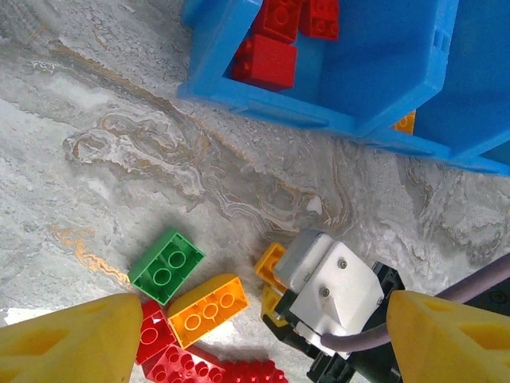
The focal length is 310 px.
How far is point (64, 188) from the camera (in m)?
0.210
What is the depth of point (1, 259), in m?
0.197
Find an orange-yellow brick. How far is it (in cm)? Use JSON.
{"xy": [213, 302], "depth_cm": 25.7}
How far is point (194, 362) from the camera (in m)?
0.255
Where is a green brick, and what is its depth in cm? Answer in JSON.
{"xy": [170, 259], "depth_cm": 23.8}
